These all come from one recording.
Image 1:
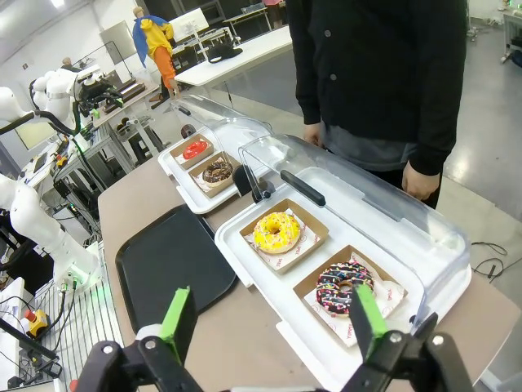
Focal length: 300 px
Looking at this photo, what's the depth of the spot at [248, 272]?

55.6 centimeters

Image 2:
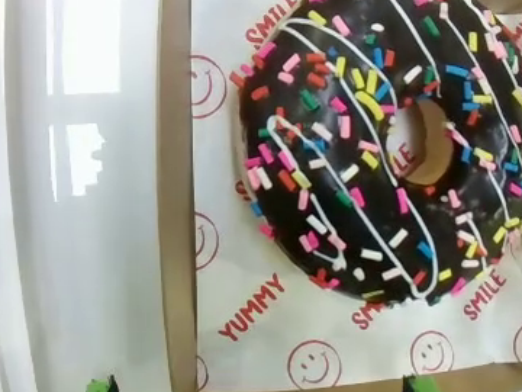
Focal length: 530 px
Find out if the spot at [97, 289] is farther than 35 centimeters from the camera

No

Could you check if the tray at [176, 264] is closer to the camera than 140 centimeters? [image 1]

Yes

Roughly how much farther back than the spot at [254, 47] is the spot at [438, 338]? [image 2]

2.6 centimeters

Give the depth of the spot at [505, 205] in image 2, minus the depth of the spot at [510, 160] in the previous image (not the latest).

-130.8 centimeters

